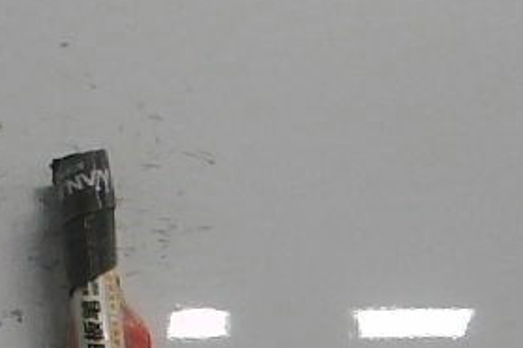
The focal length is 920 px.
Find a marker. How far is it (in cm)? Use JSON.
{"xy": [81, 178], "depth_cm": 26.5}
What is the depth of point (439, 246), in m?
0.344
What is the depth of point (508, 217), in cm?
34.5
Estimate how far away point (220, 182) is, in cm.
34.2
